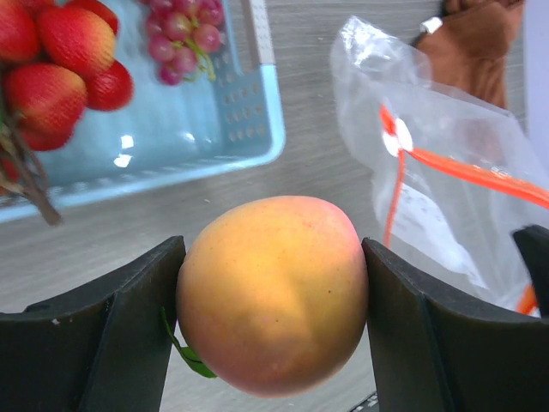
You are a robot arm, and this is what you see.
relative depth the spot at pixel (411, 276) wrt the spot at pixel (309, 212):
-2.0 centimetres
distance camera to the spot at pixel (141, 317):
9.8 centimetres
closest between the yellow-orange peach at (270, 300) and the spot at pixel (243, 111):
The yellow-orange peach at (270, 300)
